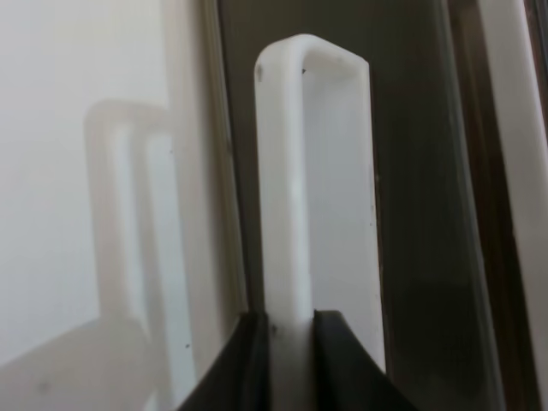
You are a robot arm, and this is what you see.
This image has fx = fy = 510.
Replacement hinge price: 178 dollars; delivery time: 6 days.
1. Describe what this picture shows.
A close-up of a long white object with rounded corners against a dark surface, with pale panels on either side and dark gripper fingers at the bottom edge.
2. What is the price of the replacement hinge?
178 dollars
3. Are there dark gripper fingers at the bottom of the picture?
Yes, dark gripper fingers can be seen there.
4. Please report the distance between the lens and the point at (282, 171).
Around 10.9 centimeters.
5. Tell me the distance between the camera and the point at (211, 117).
Around 18.7 centimeters.
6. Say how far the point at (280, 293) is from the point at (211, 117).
Around 9.7 centimeters.
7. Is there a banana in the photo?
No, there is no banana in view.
